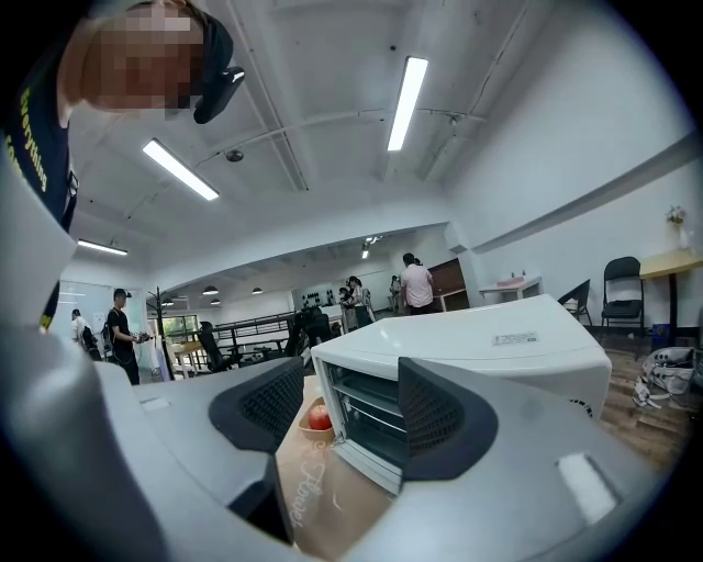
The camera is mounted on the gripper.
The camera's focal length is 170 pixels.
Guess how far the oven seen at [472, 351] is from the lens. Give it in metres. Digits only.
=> 0.14
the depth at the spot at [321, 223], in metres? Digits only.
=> 2.93
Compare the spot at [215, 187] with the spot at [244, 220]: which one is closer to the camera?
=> spot at [215, 187]
